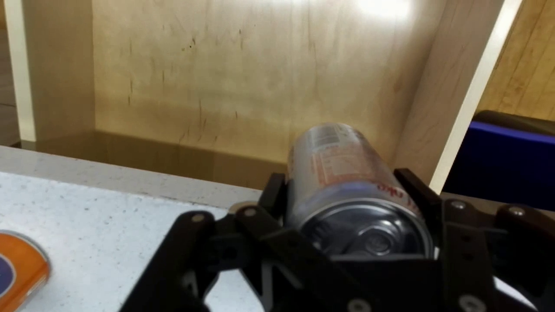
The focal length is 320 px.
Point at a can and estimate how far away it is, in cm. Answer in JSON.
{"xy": [353, 211], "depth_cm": 12.2}
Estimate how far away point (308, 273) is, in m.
0.08
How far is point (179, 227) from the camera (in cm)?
10.9
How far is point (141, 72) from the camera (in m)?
0.34
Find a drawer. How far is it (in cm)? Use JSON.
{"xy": [172, 87], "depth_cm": 34.3}
